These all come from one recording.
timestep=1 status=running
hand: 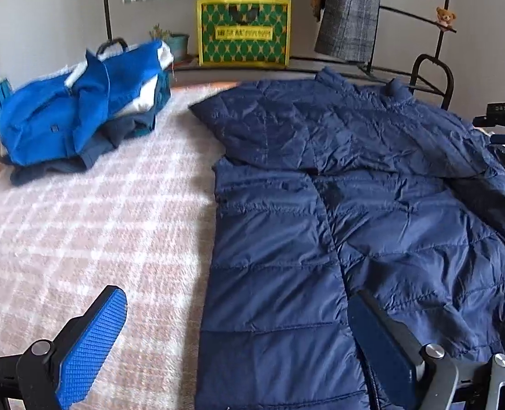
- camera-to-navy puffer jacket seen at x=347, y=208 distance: 257 millimetres
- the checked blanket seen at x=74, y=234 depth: 260 millimetres
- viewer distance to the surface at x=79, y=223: 272 millimetres
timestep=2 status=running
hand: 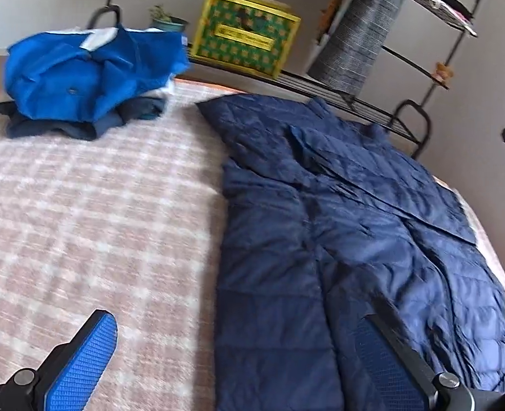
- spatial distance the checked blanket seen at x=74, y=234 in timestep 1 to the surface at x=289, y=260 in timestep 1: 225 millimetres
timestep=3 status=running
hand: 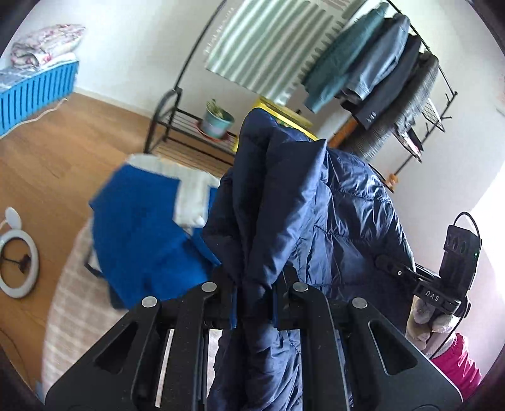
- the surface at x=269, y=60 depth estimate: 680 millimetres
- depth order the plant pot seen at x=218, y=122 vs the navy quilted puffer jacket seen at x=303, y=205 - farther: the plant pot
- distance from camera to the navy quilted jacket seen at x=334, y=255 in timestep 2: 337 millimetres
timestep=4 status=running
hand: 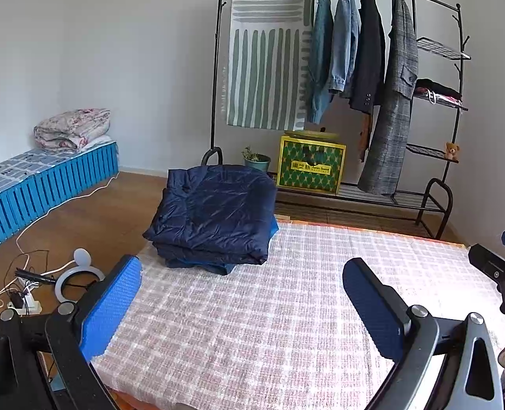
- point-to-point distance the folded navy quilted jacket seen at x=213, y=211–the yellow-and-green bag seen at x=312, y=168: 750 millimetres
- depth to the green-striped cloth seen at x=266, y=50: 1055 millimetres
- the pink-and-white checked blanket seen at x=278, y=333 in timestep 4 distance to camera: 406 millimetres
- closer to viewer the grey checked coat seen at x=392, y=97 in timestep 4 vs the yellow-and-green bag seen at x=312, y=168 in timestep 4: the grey checked coat
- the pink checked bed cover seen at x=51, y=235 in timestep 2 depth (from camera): 265 millimetres
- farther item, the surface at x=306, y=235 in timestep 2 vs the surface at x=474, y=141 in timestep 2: the surface at x=474, y=141 in timestep 2
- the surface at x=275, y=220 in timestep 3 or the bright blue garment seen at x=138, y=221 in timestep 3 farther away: the bright blue garment seen at x=138, y=221 in timestep 3
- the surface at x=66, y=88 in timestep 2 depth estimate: 359 millimetres
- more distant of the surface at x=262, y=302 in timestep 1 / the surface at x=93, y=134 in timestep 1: the surface at x=93, y=134 in timestep 1
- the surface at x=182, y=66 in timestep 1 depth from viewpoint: 954 millimetres
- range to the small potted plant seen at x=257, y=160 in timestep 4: 1301 millimetres
